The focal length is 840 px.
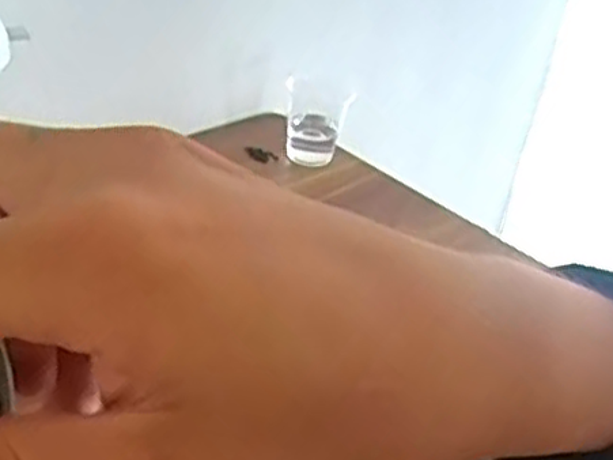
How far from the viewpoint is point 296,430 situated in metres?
0.146

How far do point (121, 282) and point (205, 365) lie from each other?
2.0 cm

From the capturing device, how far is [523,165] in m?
1.659

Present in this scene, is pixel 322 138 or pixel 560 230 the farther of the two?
pixel 560 230

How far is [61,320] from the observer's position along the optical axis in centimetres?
13.3

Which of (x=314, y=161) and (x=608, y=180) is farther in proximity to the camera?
(x=608, y=180)

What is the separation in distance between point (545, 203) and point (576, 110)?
0.664 ft

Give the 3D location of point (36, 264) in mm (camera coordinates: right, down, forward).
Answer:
(-43, 5, 132)

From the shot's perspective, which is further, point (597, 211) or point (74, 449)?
point (597, 211)

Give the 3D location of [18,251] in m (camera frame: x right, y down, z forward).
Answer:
(-0.046, 0.003, 0.132)

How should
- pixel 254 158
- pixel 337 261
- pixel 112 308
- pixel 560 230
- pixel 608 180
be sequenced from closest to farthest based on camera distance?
pixel 112 308 < pixel 337 261 < pixel 254 158 < pixel 608 180 < pixel 560 230

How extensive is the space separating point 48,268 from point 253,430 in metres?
0.044

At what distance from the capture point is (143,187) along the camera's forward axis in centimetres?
14.5

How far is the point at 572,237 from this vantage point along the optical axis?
141.2 centimetres

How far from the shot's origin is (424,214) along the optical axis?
0.815m

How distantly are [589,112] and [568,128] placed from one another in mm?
82

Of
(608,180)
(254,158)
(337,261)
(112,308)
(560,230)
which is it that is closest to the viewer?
(112,308)

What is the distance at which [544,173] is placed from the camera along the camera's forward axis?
62.01 inches

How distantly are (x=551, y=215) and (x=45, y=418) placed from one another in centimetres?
151.2

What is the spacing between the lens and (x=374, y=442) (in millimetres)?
151

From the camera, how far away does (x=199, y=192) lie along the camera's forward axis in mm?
152

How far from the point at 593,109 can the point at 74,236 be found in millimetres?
1369

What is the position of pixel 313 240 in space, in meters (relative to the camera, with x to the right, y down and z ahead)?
(0.001, 0.002, 0.157)
